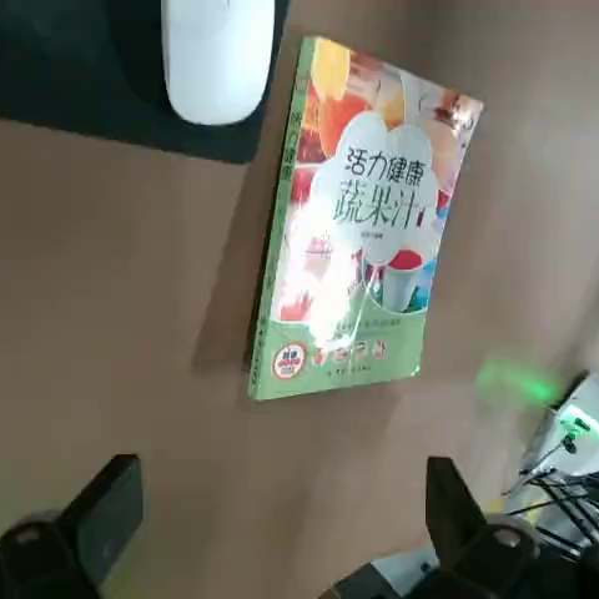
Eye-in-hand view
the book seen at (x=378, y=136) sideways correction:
5 centimeters right.
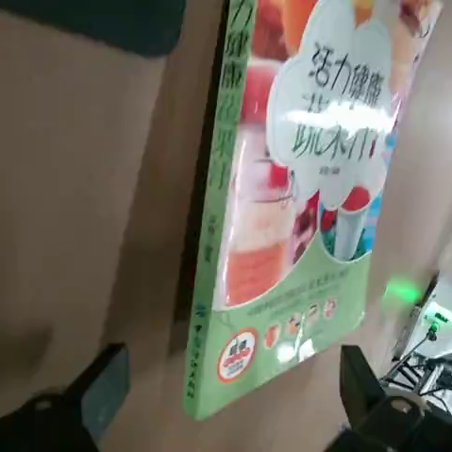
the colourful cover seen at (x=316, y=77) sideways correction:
4 centimeters right.
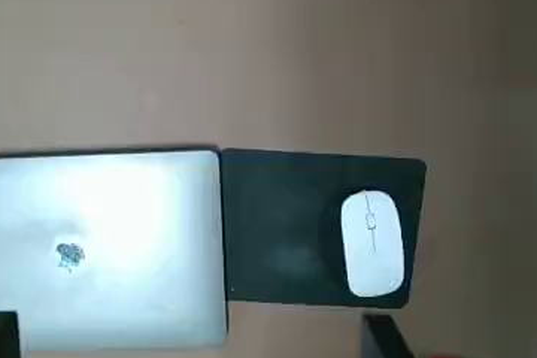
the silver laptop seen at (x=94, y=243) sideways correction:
13 centimeters left.
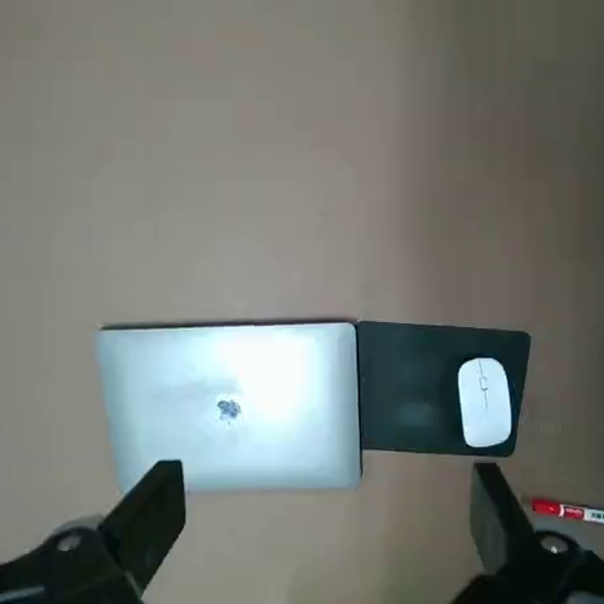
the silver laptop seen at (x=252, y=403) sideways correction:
12 centimeters left.
